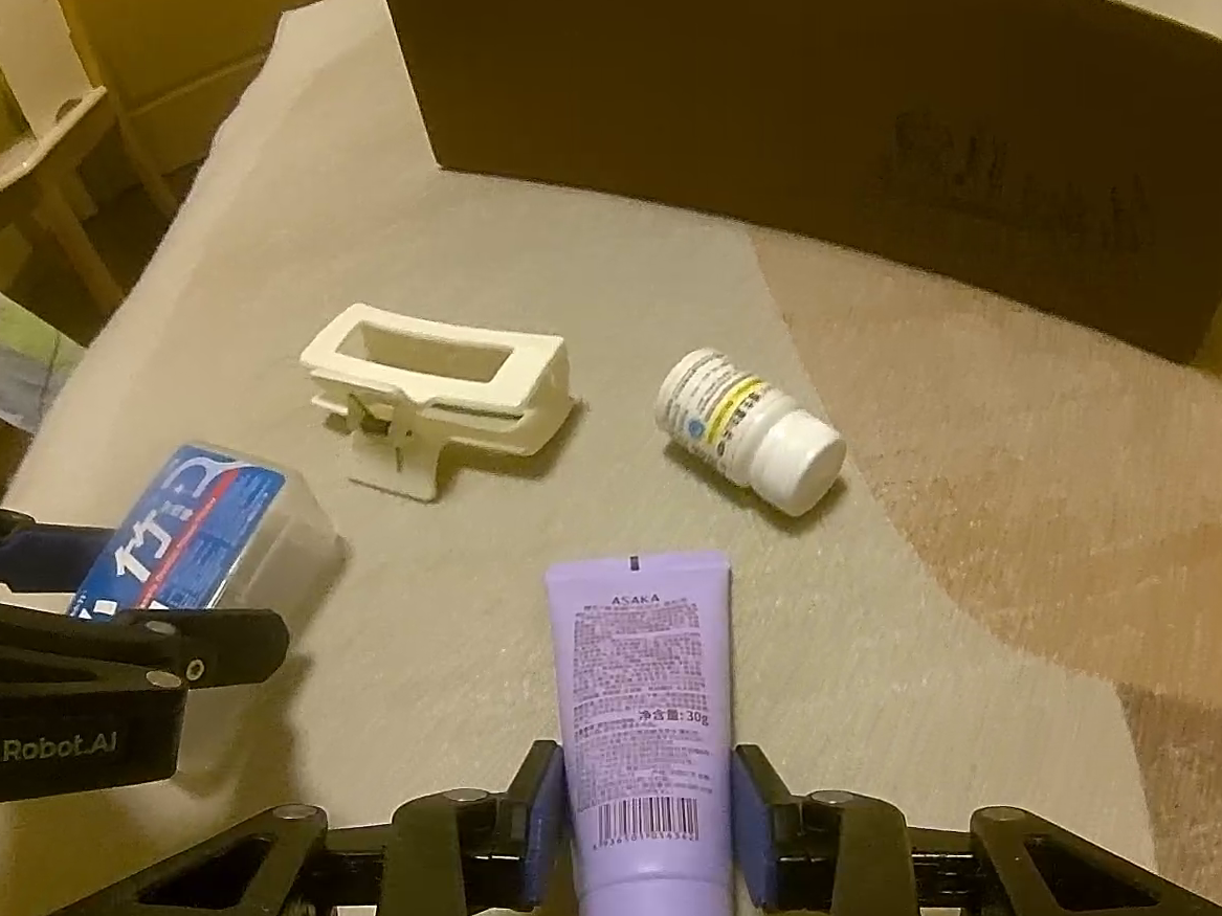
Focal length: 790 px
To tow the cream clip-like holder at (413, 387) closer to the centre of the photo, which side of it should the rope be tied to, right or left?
right
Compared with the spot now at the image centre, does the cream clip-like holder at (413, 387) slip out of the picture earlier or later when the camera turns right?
earlier
